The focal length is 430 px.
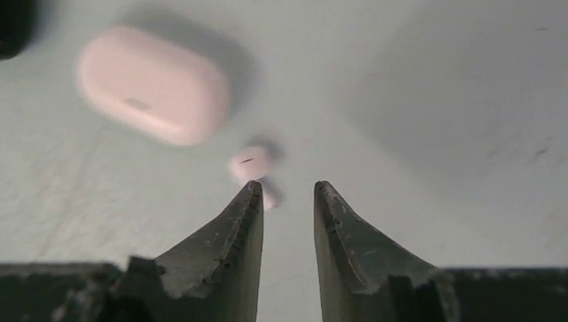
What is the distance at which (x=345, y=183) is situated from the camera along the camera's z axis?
0.201 metres

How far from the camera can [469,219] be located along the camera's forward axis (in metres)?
0.199

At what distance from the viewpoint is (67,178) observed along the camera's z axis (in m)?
0.213

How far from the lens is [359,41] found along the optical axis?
186 mm

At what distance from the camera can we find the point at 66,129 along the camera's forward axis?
20.7cm

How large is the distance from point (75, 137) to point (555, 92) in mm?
220

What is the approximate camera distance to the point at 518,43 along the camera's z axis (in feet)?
0.593

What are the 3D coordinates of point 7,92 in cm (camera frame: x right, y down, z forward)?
(-13.3, -3.3, 20.6)

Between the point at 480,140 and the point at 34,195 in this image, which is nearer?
the point at 480,140

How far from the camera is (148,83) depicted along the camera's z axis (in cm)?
17.5

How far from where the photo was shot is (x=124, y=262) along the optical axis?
220mm

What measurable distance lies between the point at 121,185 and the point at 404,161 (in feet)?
0.442

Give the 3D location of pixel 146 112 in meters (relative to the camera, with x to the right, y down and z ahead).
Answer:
(-0.057, -0.020, 0.178)

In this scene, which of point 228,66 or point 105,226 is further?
point 105,226

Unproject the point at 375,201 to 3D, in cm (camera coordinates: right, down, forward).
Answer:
(4.2, 1.9, 20.1)

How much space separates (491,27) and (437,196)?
0.254 ft

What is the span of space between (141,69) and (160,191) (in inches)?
2.45

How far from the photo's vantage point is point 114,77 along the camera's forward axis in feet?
0.581

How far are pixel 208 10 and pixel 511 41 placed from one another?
0.433 feet

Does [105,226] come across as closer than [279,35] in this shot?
No

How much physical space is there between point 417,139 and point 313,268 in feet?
0.257
